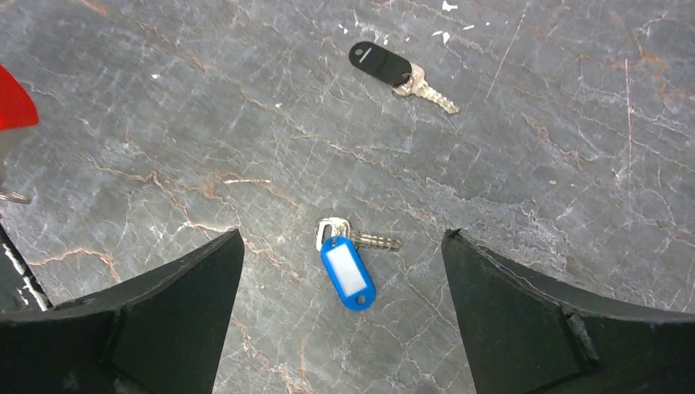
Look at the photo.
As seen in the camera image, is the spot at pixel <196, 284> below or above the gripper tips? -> Below.
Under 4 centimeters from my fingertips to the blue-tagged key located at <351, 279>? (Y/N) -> N.
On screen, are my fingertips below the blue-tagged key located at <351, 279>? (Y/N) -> N.
